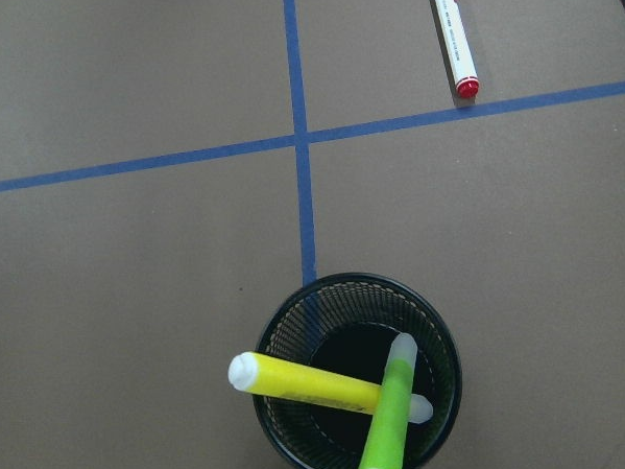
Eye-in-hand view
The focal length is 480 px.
The z-distance from the camera to the spot at pixel (401, 85) is 36.8cm.
Out of the spot at pixel (325, 223) and the spot at pixel (303, 388), closest to the camera is the spot at pixel (303, 388).
In this image, the depth of the spot at pixel (31, 258) is roughly 37.3cm.
